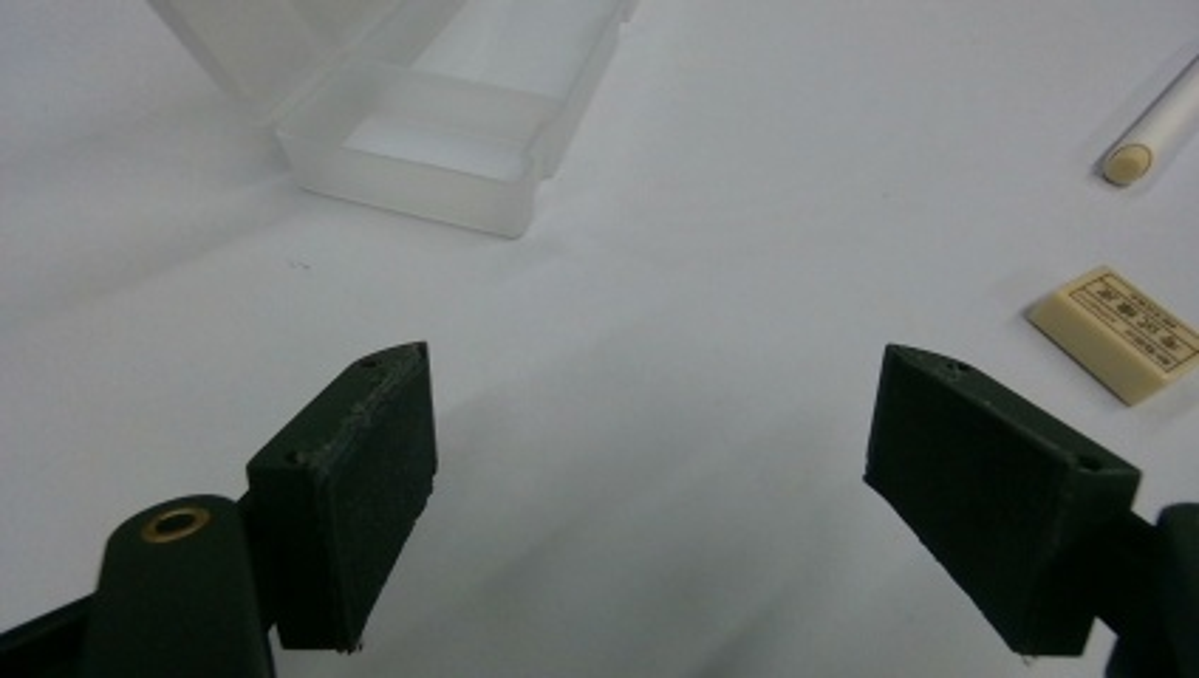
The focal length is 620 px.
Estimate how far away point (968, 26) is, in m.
0.271
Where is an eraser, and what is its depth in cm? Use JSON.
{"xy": [1118, 334], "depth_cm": 15.1}
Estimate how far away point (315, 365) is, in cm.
15.0
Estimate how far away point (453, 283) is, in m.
0.167
